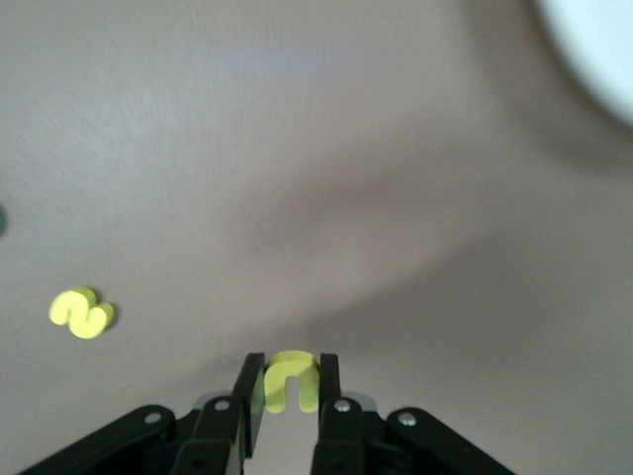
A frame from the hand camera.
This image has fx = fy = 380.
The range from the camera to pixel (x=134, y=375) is 19.7 centimeters.
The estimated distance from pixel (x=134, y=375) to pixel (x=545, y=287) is 21.7 centimeters.
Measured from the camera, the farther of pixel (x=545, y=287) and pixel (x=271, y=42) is pixel (x=545, y=287).
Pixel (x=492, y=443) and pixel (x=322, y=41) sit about 23.0 centimeters from each other.
